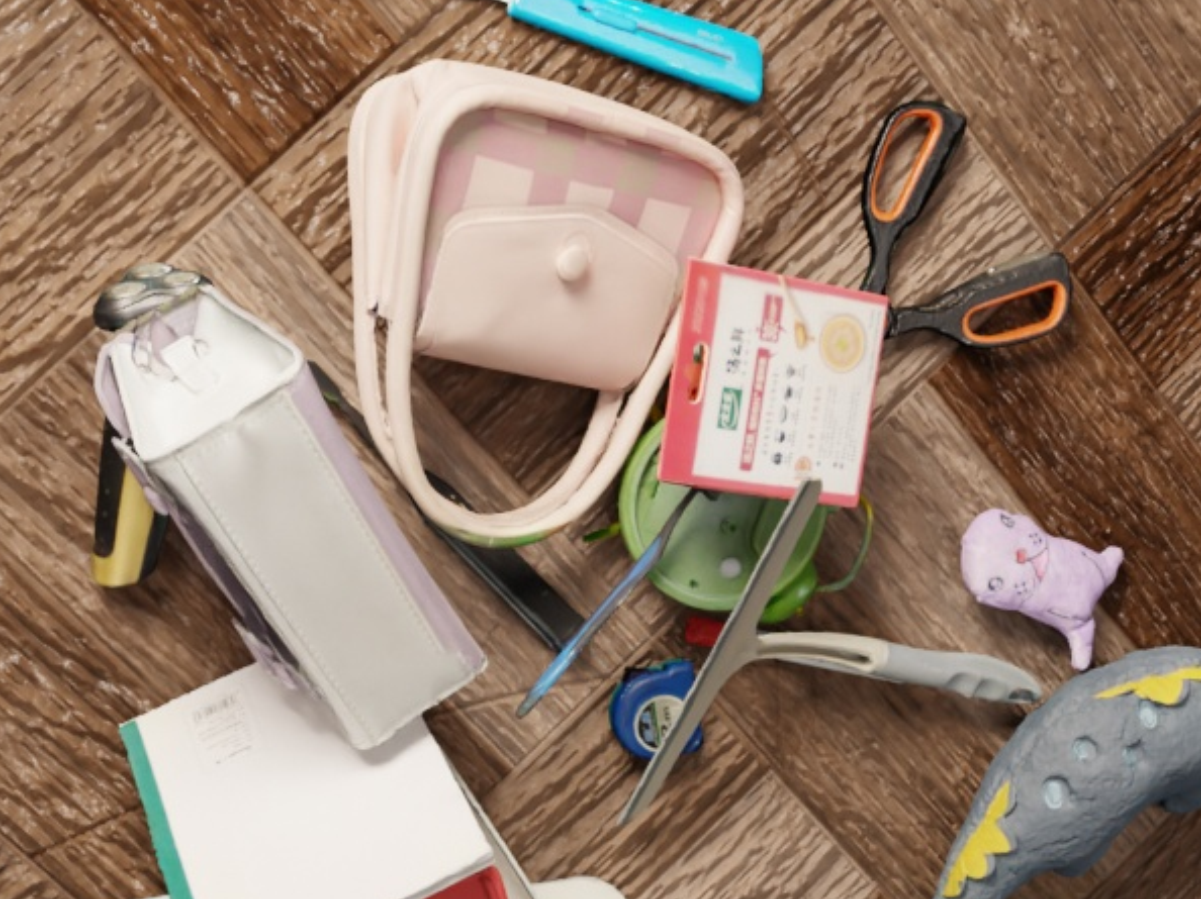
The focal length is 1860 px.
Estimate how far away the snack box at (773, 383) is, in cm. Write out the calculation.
Opposite edges: (788, 276), (754, 495)
Physical span parallel to the image plane ≈ 11.6 cm
Apparent span = √((788 − 754)² + (495 − 276)²) = 222 px
Distance = focal length × physical span / apparent span = 1860 × 11.6 / 222 = 97.2 cm
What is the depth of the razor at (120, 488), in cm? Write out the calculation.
Opposite edges: (156, 262), (103, 589)
Physical span parallel to the image plane ≈ 17.0 cm
Apparent span = √((156 − 103)² + (589 − 262)²) = 331 px
Distance = focal length × physical span / apparent span = 1860 × 17.0 / 331 = 95.5 cm
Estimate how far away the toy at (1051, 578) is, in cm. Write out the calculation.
Opposite edges: (964, 531), (1113, 581)
Physical span parallel to the image plane ≈ 9.5 cm
Apparent span = √((1113 − 964)² + (581 − 531)²) = 157 px
Distance = focal length × physical span / apparent span = 1860 × 9.5 / 157 = 112.5 cm
